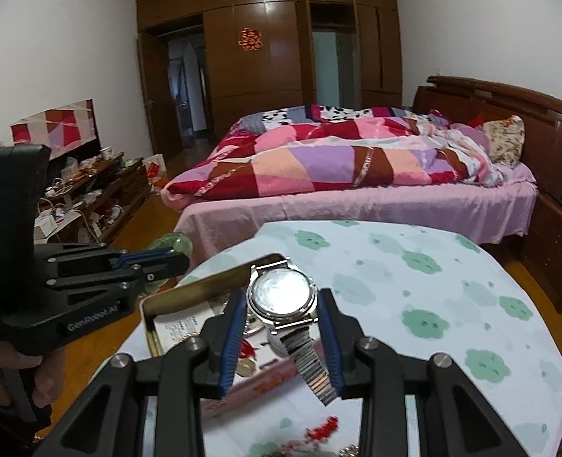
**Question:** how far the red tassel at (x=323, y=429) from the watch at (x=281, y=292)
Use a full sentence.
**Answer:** The direct distance between the red tassel at (x=323, y=429) and the watch at (x=281, y=292) works out to 0.169 m.

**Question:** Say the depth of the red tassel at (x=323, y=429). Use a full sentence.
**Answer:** From where the picture was taken, the red tassel at (x=323, y=429) is about 0.177 m away.

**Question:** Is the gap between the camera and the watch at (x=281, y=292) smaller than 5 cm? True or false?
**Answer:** False

